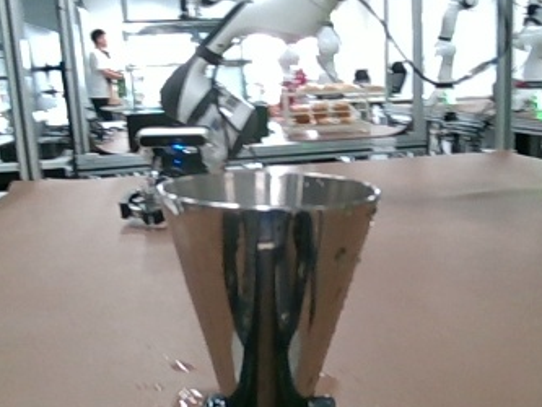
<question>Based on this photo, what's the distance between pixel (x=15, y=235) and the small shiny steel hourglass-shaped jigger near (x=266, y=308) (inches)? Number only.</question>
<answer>36.5</answer>
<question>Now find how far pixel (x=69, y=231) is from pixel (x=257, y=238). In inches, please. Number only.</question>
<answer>35.6</answer>
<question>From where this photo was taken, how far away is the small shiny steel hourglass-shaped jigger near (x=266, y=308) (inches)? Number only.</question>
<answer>4.5</answer>
